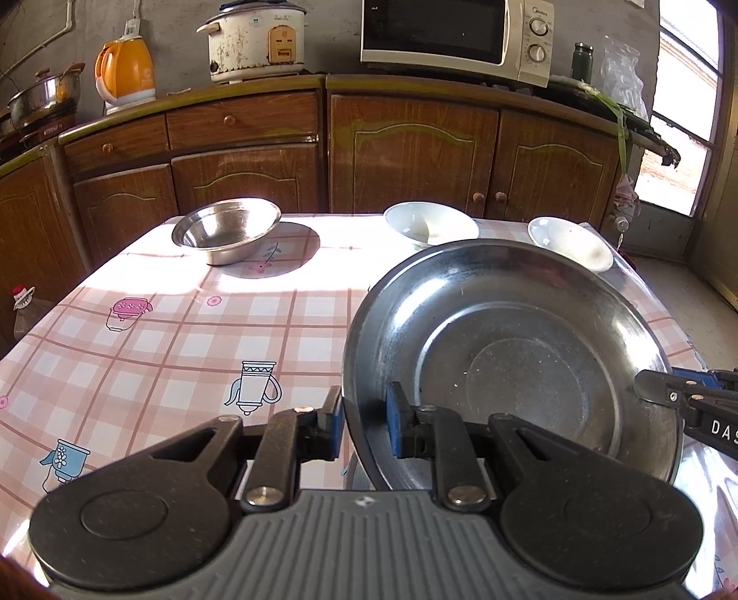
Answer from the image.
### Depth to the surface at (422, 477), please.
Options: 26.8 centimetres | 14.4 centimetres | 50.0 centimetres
14.4 centimetres

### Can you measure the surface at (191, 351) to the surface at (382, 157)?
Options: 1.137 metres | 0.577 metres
0.577 metres

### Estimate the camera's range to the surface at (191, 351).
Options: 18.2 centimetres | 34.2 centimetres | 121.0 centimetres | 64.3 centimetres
34.2 centimetres

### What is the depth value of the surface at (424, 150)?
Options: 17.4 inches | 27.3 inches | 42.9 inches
27.3 inches

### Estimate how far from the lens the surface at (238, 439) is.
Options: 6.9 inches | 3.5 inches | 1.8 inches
3.5 inches

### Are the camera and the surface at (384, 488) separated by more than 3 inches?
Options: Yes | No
Yes

